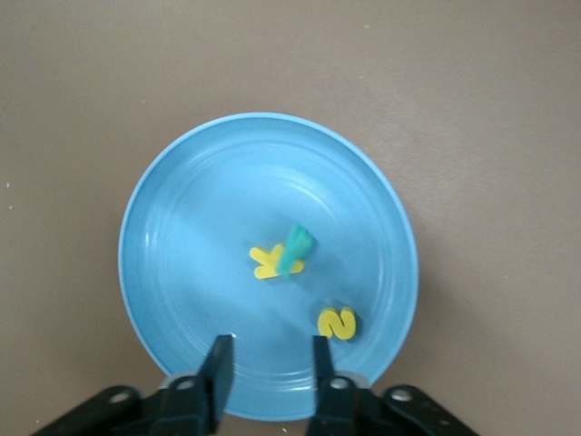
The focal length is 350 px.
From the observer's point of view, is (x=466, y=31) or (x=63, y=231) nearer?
(x=466, y=31)

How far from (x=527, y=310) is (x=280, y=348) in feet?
0.518

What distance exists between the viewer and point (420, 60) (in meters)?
0.214

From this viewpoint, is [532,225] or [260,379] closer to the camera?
[532,225]

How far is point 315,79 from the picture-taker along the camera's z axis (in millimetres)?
227

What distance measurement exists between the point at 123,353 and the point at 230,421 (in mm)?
99

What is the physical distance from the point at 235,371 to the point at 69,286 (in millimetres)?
154

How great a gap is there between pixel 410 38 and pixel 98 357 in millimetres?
325

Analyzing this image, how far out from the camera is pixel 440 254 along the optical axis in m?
0.222

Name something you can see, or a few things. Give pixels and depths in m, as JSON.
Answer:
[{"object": "blue plate", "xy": [182, 209], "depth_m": 0.240}]

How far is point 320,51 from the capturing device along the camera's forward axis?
225mm

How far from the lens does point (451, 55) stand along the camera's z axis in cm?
21.0

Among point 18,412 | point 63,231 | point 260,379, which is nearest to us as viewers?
point 260,379

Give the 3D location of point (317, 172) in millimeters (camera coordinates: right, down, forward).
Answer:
(15, -31, 220)

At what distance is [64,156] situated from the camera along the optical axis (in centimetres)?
27.0

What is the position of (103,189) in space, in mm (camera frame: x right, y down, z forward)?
(-145, -25, 266)

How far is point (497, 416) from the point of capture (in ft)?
0.736

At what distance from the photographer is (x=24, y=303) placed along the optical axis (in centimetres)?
29.1
